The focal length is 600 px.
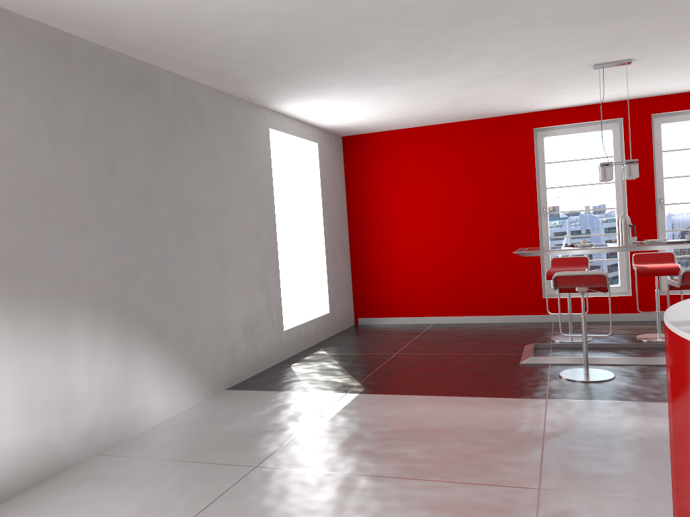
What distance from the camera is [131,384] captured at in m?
4.02

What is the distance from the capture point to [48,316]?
11.2 ft

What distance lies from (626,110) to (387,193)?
303 cm

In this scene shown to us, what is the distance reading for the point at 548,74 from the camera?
18.1 ft

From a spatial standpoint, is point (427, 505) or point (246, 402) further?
point (246, 402)

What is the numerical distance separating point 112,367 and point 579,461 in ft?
9.31

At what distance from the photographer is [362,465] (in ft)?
10.6

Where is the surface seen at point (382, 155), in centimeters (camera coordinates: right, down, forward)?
(50, -139, 801)

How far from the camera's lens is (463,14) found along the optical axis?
12.5ft

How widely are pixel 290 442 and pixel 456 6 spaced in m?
2.86

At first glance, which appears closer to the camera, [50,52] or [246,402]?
[50,52]

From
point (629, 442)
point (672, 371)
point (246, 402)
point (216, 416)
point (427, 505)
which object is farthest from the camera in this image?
point (246, 402)

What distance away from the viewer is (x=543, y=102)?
22.3 ft

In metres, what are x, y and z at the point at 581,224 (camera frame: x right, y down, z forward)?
(2.90, -0.42, 7.34)

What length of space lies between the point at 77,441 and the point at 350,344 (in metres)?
3.67

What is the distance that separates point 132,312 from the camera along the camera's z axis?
4059mm

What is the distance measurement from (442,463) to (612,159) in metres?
5.32

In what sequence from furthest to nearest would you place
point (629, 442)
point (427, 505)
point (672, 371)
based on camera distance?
point (629, 442), point (427, 505), point (672, 371)

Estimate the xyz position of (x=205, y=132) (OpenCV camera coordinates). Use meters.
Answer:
(-1.17, -1.05, 5.01)

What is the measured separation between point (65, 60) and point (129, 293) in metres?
1.51

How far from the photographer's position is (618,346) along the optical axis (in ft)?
18.6

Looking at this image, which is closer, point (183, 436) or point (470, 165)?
point (183, 436)

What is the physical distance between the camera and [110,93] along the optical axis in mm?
3970
